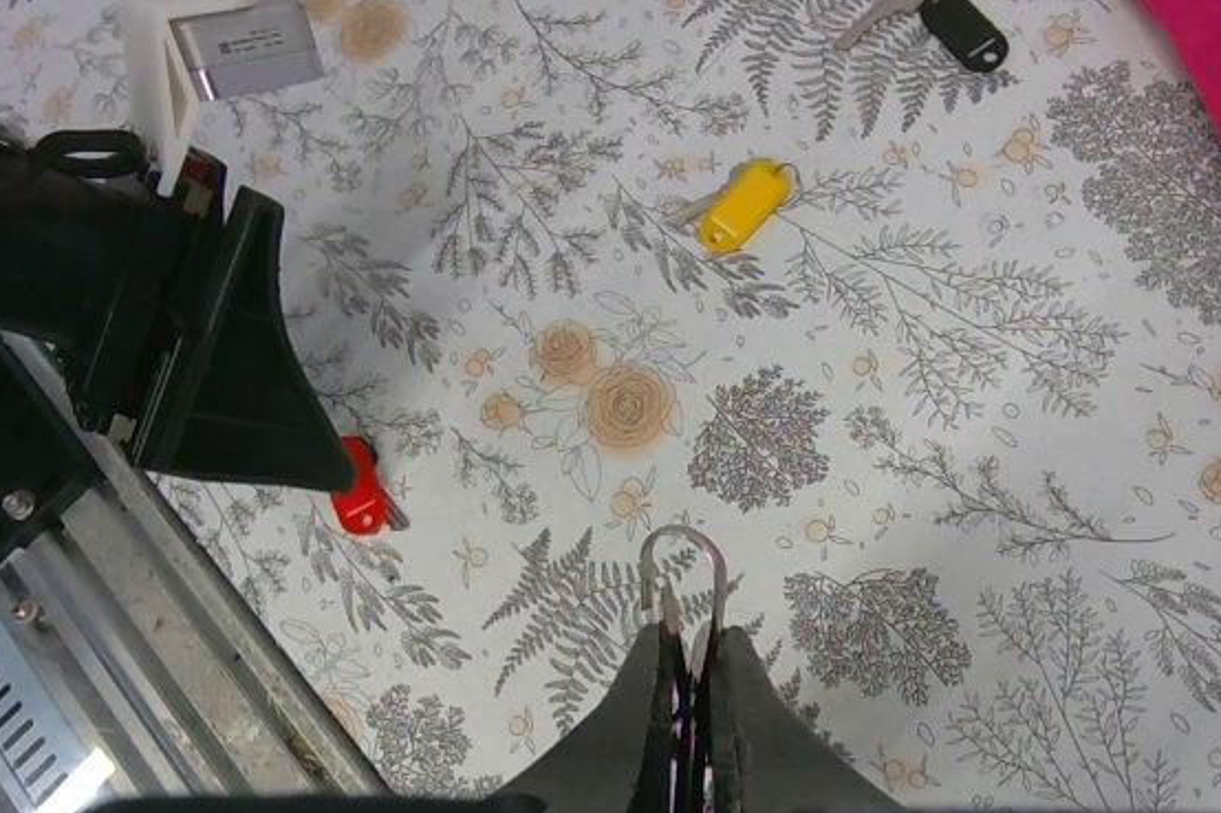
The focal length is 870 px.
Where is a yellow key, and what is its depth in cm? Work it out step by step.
Location: (754, 194)
Opposite edges: (707, 248), (781, 166)
Size in pixels = sqrt((781 - 707)^2 + (248 - 166)^2) = 110 px
Physical size ≈ 4.9 cm
Distance = focal length * physical size / size in pixels = 870 * 4.9 / 110 = 38.8 cm
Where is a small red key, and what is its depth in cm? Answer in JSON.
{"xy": [364, 507], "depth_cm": 37.7}
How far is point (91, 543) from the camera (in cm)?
40.4
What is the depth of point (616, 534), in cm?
35.9
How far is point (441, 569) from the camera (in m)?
0.369
